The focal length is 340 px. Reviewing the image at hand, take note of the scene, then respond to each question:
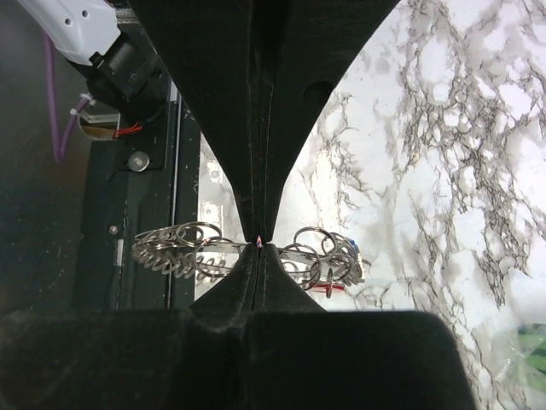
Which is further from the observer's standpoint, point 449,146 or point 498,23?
point 498,23

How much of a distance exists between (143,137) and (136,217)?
0.119 m

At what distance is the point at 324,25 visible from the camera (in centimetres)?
6.5

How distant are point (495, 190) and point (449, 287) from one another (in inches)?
5.81

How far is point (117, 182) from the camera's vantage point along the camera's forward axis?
473 millimetres

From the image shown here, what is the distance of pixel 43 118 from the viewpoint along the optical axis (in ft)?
1.670

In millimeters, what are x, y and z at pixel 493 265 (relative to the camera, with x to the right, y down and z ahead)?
(275, 73, 417)

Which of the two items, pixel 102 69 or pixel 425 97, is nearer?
pixel 102 69

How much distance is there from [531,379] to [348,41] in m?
0.454

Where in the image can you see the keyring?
(223, 245)

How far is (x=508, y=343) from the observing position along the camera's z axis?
0.392 m

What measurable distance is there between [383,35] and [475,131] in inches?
7.94

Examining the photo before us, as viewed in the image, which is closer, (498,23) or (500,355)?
(500,355)

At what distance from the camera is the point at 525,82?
481 mm

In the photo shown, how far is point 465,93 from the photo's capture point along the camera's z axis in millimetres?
481

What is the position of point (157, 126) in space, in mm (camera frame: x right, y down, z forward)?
(-173, -117, 489)

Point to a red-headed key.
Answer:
(320, 288)

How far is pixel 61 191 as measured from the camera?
47.5 cm

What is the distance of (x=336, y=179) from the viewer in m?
0.459
